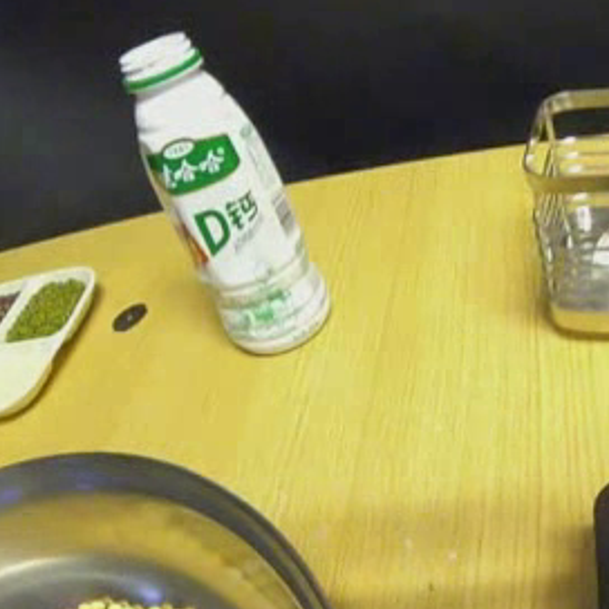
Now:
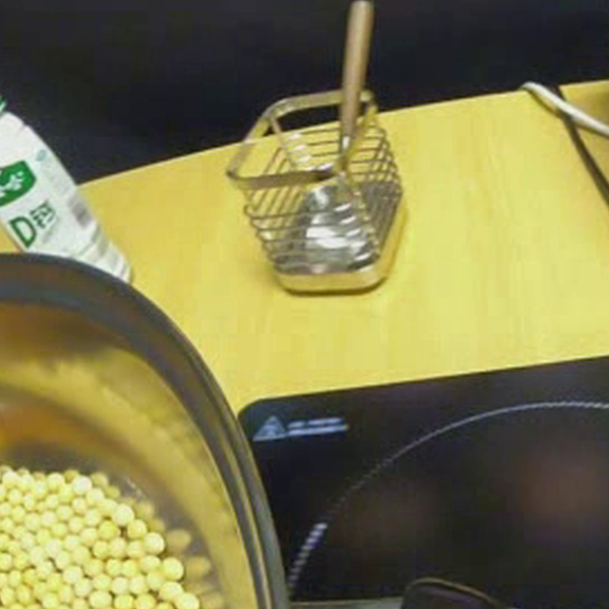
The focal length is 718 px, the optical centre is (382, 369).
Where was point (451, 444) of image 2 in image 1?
out of view
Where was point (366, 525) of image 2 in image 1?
out of view
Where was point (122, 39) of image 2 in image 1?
[293, 29]
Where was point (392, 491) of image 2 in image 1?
out of view
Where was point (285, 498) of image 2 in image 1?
out of view
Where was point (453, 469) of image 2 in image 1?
out of view
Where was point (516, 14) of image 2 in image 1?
out of view
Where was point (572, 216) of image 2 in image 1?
out of view
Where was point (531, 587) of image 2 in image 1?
out of view
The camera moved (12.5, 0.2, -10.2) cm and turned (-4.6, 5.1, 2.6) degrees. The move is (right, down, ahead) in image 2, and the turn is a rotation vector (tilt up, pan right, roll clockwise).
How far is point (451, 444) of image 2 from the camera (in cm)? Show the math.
Match in image 1: out of view, so can't triangulate
Estimated depth ≈ 30.0 cm
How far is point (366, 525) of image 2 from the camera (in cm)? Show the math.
Match in image 1: out of view, so can't triangulate
Estimated depth ≈ 28.4 cm
